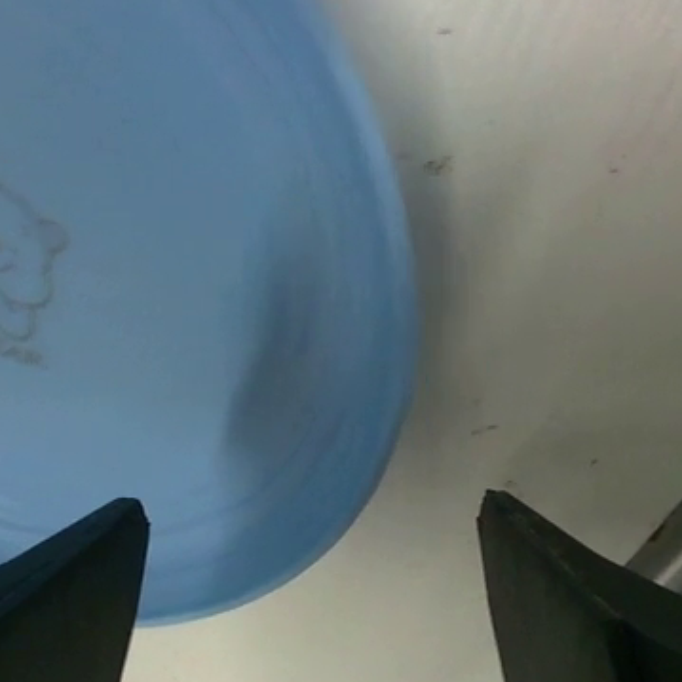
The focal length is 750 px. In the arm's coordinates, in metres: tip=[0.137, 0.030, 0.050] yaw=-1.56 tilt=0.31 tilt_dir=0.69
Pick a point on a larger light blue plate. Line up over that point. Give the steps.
Larger light blue plate: pixel (65, 230)
Going straight down, the gripper lands at: (335, 437)
Offset right in the image ≈ -0.061 m
Offset up in the image ≈ 0.041 m
Image right, in the arm's axes = (cos(yaw), sin(yaw)) = (cos(-1.56), sin(-1.56)) = (0.011, -1.000)
Image up, in the arm's axes = (-sin(yaw), cos(yaw)) = (1.000, 0.011)
Move = offset right × image right + offset up × image up = -0.061 × (0.011, -1.000) + 0.041 × (1.000, 0.011) = (0.040, 0.061) m
New position = tip + move = (0.137, 0.030) + (0.040, 0.061) = (0.177, 0.091) m
Distance to move = √(0.040² + 0.061²) = 0.073 m
Lined up before moving (within 0.02 m)? 0.073 ≥ 0.02, so no
